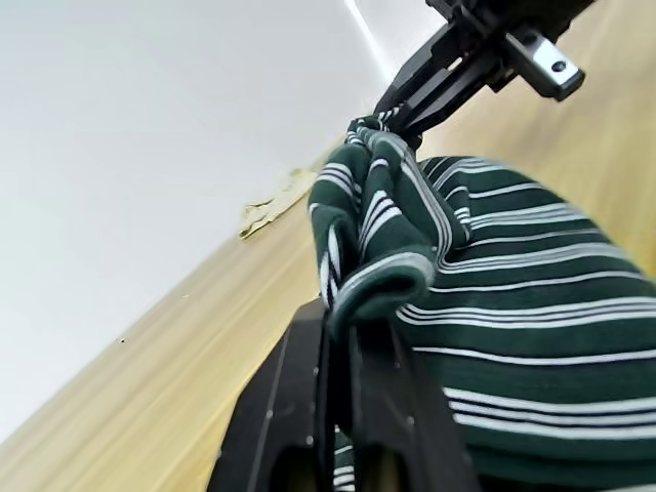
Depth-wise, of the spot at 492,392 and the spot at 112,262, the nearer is the spot at 492,392.
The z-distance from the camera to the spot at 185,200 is 601 mm.
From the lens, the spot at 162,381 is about 332 mm away.
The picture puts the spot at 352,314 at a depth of 68 mm.
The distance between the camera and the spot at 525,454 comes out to 94 mm.
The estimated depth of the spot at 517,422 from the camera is 99 mm.
